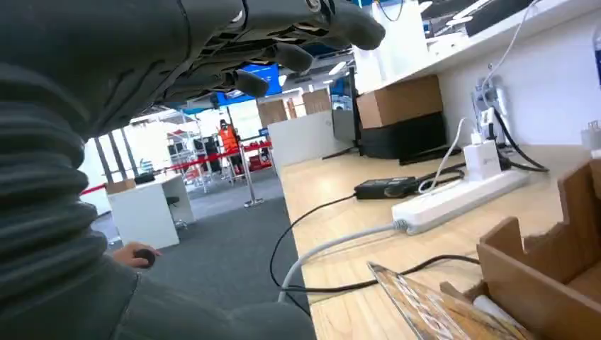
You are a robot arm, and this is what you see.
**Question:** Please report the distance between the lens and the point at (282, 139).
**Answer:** 160.2 centimetres.

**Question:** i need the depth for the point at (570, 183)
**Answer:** 15.6 centimetres.

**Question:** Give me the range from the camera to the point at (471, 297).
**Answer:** 15.8 centimetres.

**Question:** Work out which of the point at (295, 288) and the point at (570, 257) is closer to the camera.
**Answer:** The point at (570, 257).

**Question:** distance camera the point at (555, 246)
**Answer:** 15.7 centimetres.

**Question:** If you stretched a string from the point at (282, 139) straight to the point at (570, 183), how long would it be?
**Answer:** 147.4 centimetres.

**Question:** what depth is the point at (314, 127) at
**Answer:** 159.4 centimetres.

